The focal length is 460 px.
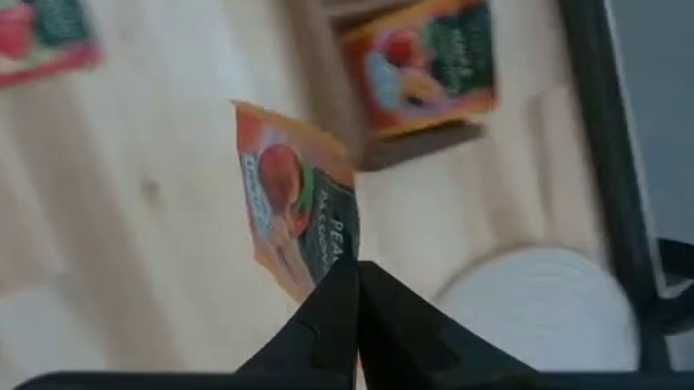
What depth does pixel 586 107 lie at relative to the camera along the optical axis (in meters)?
0.349

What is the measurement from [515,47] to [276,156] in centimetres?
25.3

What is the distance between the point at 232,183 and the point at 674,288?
352 mm

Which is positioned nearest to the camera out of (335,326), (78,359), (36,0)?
(335,326)

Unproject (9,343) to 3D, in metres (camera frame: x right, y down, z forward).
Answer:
(-0.186, 0.082, 0.238)

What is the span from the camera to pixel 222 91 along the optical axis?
26.4cm

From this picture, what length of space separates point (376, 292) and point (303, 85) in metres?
0.212

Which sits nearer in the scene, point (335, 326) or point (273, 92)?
point (335, 326)

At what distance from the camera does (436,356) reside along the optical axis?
0.208 ft

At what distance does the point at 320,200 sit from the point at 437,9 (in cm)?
16.4

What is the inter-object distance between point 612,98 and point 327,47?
0.736ft

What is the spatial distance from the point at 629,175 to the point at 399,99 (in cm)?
21.1

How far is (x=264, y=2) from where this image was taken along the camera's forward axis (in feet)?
0.877

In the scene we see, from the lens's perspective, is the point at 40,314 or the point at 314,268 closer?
the point at 314,268

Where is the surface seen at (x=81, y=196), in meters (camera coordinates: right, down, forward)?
(-0.147, 0.001, 0.244)

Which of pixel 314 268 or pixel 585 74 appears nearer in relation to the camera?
pixel 314 268

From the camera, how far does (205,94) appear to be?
0.857 feet

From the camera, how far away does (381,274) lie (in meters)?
0.097

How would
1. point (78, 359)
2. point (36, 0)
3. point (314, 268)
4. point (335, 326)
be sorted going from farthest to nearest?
point (78, 359)
point (36, 0)
point (314, 268)
point (335, 326)

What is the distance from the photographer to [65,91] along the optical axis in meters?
0.236

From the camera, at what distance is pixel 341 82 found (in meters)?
0.239

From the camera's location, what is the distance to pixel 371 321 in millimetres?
85

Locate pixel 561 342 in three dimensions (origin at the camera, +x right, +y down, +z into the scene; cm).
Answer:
(16.1, 11.1, 35.8)
